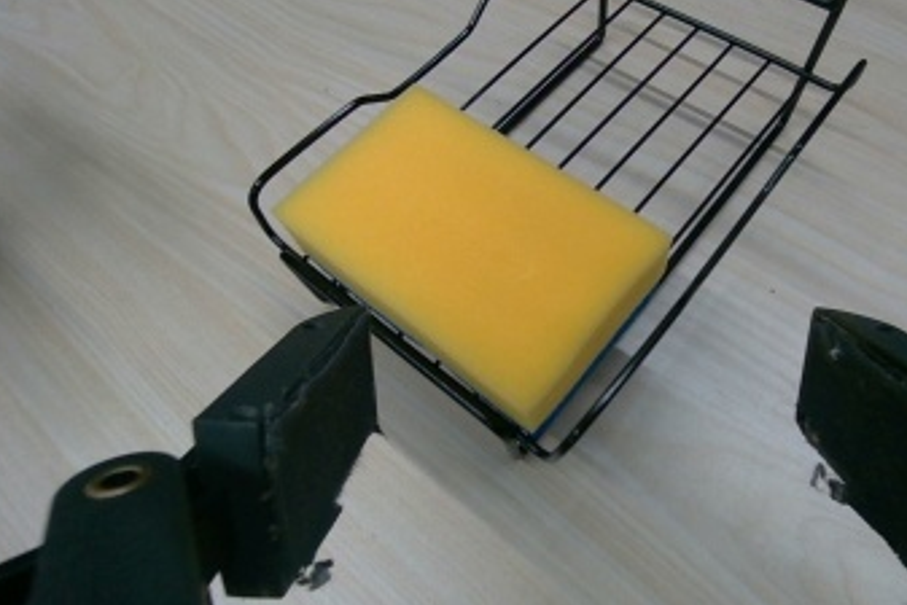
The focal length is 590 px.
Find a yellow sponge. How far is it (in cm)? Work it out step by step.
Position in the image: (477, 248)
Edges: (400, 327), (537, 157)
Apparent size = √((537 − 400)² + (327 − 157)²) = 218 px
True size ≈ 7.1 cm
Distance from the camera = focal length × true size / apparent size = 590 × 7.1 / 218 = 19.2 cm
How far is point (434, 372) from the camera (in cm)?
18.6
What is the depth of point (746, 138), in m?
0.27
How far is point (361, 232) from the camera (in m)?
0.18
